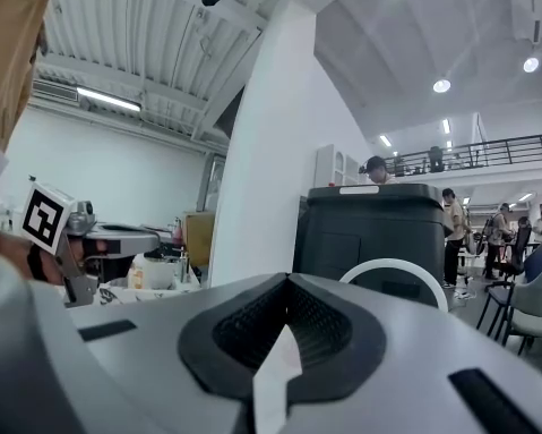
**Point x=218, y=144 or point x=189, y=274, farther from camera?**
Farther: point x=218, y=144

**Less than 3 m from the camera: is that where point x=185, y=154 is?**
Nope.

**Give the depth of point x=165, y=245 relative to the camera. Use metres.**
1.42 m, roughly.

**Which is the far one, point x=186, y=112 or point x=363, y=321?**
Point x=186, y=112 is farther.

**I want to know how far point x=401, y=53 is from the camera. Use metres.**
It's about 2.10 m away.

**Calculate the distance from point x=165, y=245 to point x=401, y=53. Use metres.**
Roughly 5.37 m in a straight line.

**how far between point x=186, y=112 and point x=185, y=154
Use metres.**
About 1.14 m, straight-line.

